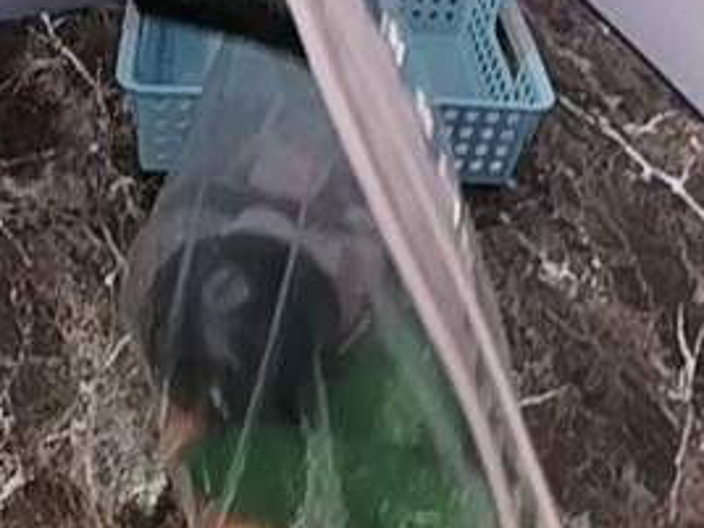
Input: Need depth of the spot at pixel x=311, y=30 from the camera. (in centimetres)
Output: It's about 16.1cm away.
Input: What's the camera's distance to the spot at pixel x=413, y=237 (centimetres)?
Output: 15.5cm or so.
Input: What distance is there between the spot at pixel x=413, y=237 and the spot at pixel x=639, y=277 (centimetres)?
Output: Looks like 50.7cm.
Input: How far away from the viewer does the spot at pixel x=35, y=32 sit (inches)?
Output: It's 27.8in away.
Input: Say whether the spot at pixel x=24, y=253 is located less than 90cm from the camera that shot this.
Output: Yes
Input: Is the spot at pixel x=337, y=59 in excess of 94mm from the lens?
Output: Yes
